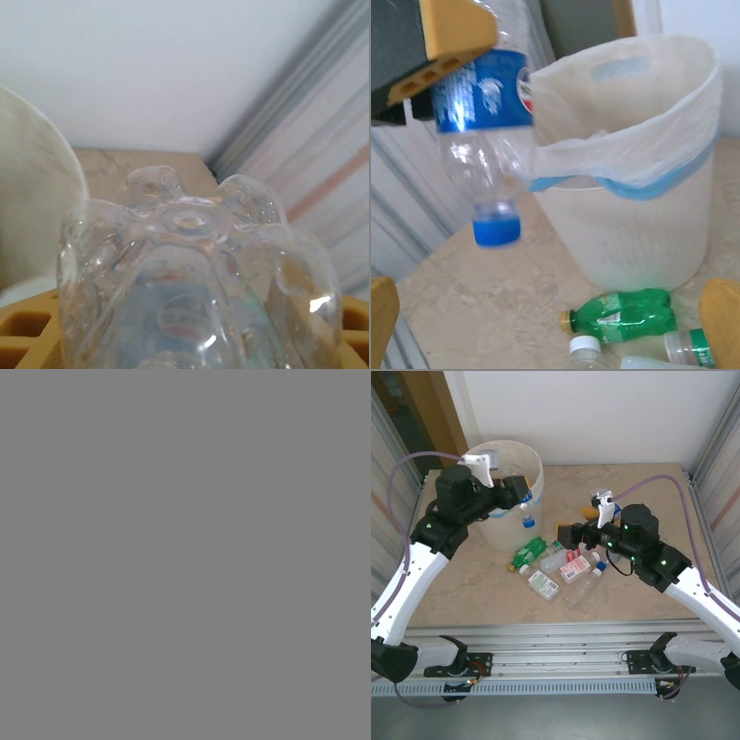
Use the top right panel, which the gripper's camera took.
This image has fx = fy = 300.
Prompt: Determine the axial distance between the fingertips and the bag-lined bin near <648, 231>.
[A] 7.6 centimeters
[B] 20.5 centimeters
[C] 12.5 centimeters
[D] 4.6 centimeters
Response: [B] 20.5 centimeters

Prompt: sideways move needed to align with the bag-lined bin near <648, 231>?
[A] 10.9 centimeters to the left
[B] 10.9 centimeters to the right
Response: [B] 10.9 centimeters to the right

